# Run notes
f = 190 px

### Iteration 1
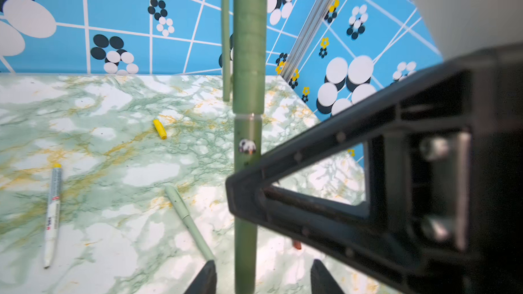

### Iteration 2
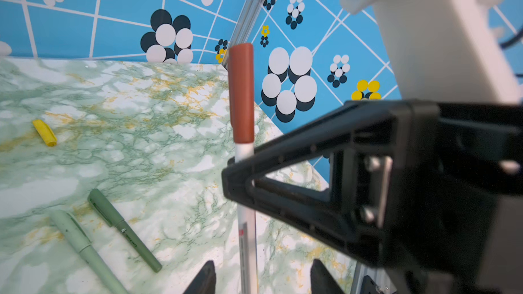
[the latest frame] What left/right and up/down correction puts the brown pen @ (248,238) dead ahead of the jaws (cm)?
0.7 centimetres left / 0.2 centimetres up
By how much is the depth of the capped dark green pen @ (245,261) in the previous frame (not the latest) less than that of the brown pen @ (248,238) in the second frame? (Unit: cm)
2.1 centimetres
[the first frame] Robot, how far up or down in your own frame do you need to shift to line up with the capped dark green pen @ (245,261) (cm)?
0.9 centimetres up
